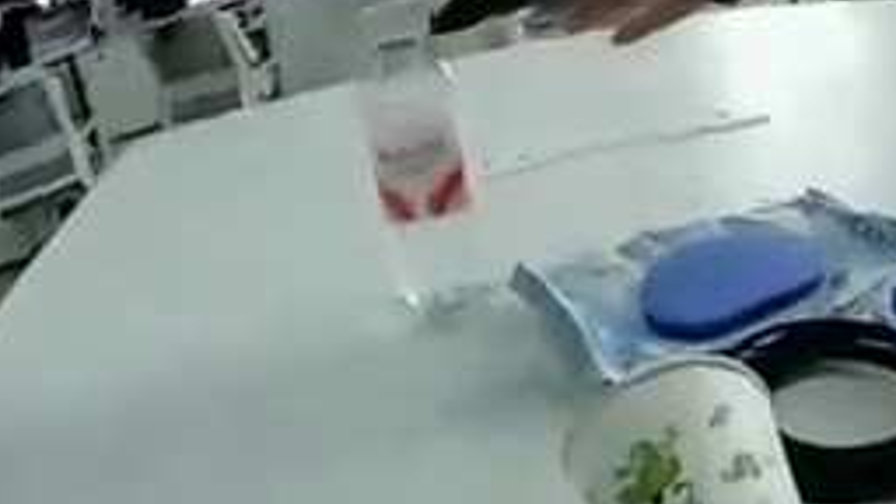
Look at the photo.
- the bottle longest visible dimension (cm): 15.7
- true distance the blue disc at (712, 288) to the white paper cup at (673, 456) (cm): 18.6
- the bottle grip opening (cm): 4.9
